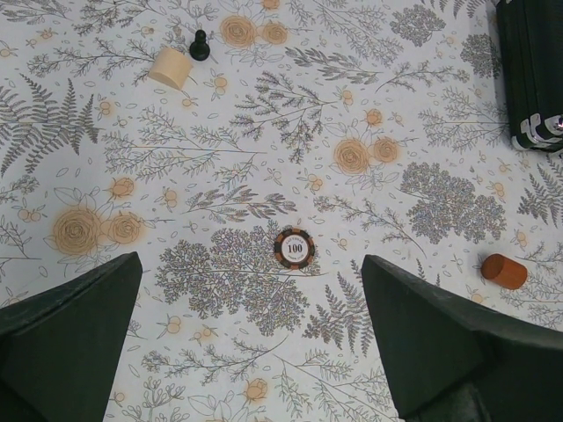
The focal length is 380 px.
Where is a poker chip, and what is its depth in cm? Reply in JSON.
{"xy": [293, 243], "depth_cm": 36.5}
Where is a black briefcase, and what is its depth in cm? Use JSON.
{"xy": [562, 37], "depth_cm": 40.0}
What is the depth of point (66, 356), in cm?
9.1
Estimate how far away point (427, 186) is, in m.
0.407
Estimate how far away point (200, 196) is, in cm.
36.1
